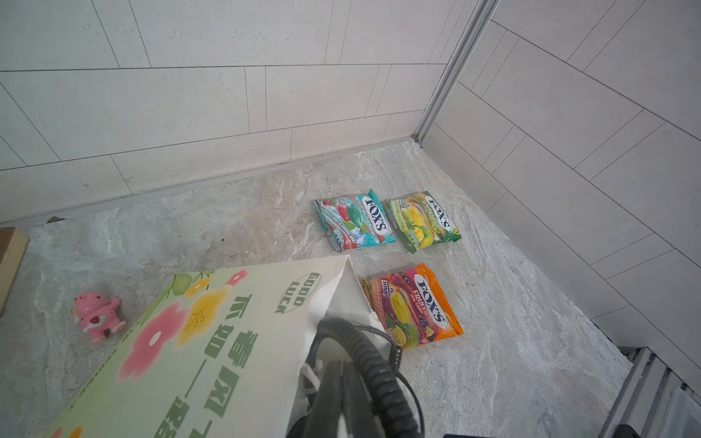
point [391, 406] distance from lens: 7.5 centimetres
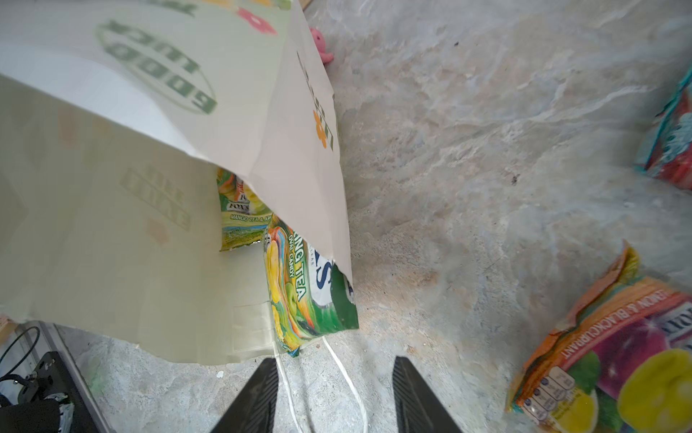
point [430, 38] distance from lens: 30.5 centimetres
